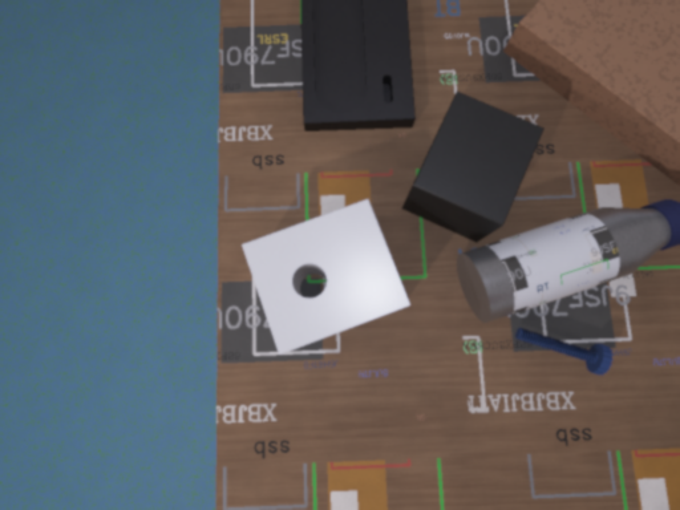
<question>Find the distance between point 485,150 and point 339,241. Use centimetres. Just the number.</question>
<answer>10.1</answer>
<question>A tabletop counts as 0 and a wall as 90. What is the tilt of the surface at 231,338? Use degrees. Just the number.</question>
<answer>0</answer>
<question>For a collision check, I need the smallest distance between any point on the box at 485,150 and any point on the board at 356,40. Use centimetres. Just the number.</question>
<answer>1.7</answer>
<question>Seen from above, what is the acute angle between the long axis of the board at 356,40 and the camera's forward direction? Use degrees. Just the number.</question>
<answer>0</answer>
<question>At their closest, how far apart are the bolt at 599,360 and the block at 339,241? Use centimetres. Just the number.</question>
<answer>7.5</answer>
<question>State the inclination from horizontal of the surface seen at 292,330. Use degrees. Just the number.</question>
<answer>0</answer>
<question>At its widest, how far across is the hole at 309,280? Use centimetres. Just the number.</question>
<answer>2.0</answer>
